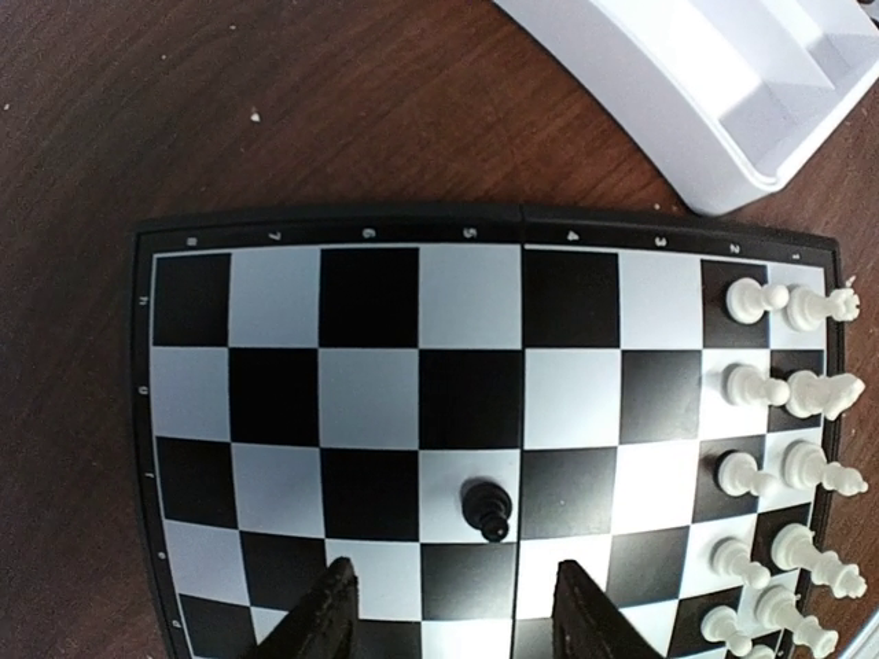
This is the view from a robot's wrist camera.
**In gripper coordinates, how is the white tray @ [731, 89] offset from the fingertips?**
Right: 12.1 cm, then up: 12.3 cm, then forward: 12.8 cm.

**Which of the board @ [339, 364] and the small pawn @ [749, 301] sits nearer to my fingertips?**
The board.

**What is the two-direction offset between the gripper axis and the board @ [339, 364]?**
Left: 3.6 cm, then up: 2.2 cm.

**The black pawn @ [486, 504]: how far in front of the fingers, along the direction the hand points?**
3.5 cm.

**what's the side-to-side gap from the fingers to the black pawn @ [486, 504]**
Right: 0.9 cm.

